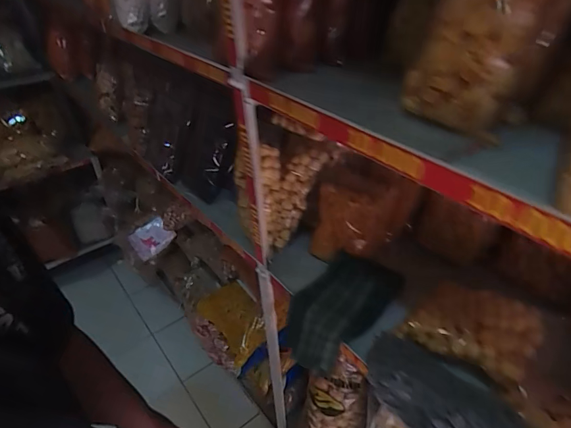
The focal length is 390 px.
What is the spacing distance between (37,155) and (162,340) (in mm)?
894

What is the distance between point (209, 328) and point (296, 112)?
88.9 centimetres

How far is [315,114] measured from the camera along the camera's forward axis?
1.348 feet

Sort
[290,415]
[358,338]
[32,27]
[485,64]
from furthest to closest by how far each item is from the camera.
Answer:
[32,27] > [290,415] > [358,338] > [485,64]

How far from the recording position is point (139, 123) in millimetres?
1093

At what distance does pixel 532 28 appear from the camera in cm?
34.4

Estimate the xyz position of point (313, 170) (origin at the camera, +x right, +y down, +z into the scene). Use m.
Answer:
(0.052, -0.080, 0.717)

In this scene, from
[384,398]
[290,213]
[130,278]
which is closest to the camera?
[384,398]

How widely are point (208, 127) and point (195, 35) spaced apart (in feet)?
0.77

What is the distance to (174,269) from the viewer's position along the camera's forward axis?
1.53m

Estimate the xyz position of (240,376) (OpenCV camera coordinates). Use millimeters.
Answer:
(-139, 517, 1247)

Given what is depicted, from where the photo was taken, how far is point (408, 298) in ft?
2.06

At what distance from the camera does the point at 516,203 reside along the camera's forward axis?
0.27m

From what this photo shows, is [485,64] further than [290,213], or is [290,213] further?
[290,213]

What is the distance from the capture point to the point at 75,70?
1597mm

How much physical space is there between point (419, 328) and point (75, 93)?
163.4cm

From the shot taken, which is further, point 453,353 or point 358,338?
point 358,338

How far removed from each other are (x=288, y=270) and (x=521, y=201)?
48.9 cm

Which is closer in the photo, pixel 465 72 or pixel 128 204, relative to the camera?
pixel 465 72

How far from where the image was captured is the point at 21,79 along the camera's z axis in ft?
5.47

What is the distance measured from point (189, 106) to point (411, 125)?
27.73 inches

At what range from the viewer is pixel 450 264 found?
28.60 inches

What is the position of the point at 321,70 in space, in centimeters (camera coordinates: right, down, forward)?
(5.3, -20.9, 56.4)
